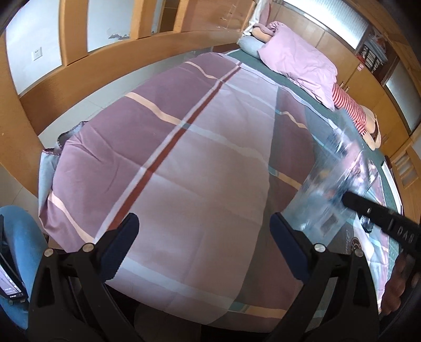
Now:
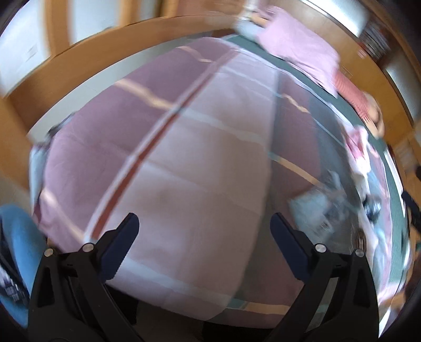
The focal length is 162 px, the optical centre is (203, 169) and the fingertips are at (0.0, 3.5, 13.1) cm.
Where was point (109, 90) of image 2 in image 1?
[119, 102]
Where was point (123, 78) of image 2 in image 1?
[132, 91]
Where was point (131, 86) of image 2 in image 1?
[140, 99]
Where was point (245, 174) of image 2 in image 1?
[245, 187]
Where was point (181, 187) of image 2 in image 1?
[187, 199]
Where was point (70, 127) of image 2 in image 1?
[82, 135]
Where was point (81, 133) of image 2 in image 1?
[92, 142]
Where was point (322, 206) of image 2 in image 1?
[317, 216]
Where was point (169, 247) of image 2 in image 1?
[175, 253]
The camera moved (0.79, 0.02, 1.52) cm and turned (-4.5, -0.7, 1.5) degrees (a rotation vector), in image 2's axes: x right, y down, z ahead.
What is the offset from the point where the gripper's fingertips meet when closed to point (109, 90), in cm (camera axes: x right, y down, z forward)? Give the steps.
Match in image 1: (119, 102)
Lens distortion: too large to triangulate
Depth by eye: about 18.8 cm
Right of the camera: about -13.9 cm
Down from the camera: about -11.5 cm
From the fingertips = (right, down, depth) - fingertips = (-13.9, -11.5, 18.8) - (0.0, 3.5, 13.1) = (-13.9, -15.0, 5.7) cm
If I closed now, would that point be between the fingertips? no
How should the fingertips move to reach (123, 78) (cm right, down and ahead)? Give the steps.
Match in image 1: (132, 91)
Lens distortion: too large to triangulate
Depth by eye: about 20.6 cm
Right of the camera: about -13.0 cm
Down from the camera: about -14.5 cm
From the fingertips = (right, down, depth) - fingertips = (-13.0, -14.5, 20.6) - (0.0, 3.5, 13.1) = (-13.0, -18.0, 7.5) cm
If I closed now, would that point be between the fingertips? no
